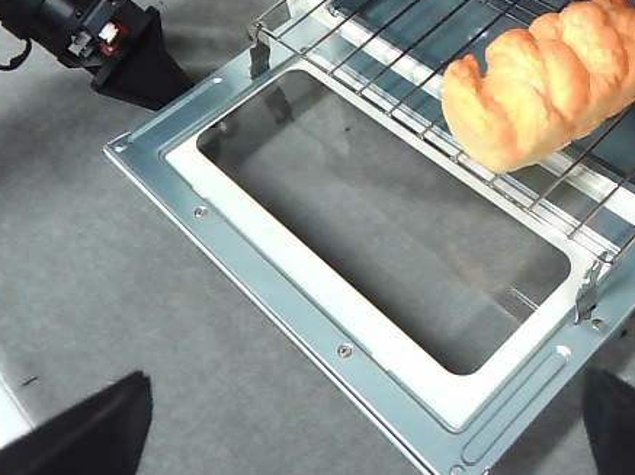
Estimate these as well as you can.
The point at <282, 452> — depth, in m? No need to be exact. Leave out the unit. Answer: 0.34
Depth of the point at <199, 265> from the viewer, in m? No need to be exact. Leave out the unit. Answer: 0.42
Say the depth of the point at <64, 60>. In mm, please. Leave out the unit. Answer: 422
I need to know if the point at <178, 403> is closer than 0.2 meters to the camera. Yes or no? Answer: no
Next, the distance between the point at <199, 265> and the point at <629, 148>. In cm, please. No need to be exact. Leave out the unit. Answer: 27
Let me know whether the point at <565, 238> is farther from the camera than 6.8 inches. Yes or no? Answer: yes
